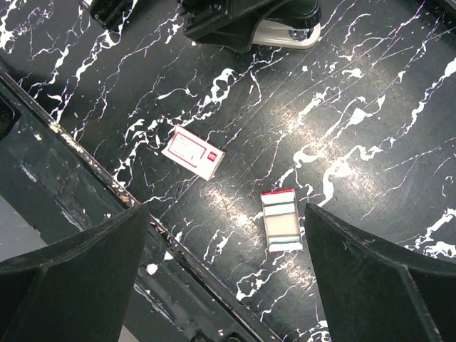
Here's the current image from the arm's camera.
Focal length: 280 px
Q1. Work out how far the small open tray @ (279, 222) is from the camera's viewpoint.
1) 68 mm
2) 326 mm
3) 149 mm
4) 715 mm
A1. 2) 326 mm

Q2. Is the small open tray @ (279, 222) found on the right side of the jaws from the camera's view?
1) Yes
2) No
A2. 1) Yes

